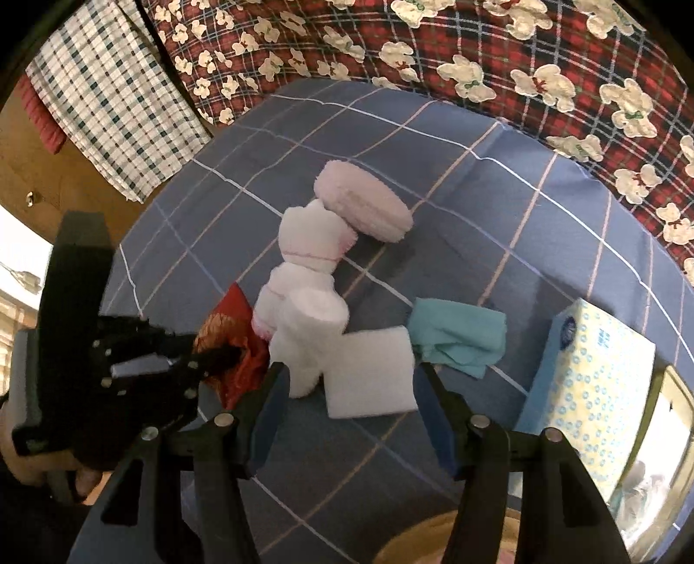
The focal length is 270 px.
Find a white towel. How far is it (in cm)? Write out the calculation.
Location: (369, 368)
Endpoints: (363, 331), (374, 415)
Size in pixels = √((374 - 363)² + (415 - 331)²) = 85 px
True size ≈ 5.2 cm
Distance from the camera = focal length × true size / size in pixels = 270 × 5.2 / 85 = 16.5 cm
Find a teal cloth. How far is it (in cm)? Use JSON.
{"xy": [463, 337], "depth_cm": 16.4}
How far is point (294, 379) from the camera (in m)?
0.155
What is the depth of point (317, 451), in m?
0.168
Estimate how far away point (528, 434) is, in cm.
6.8
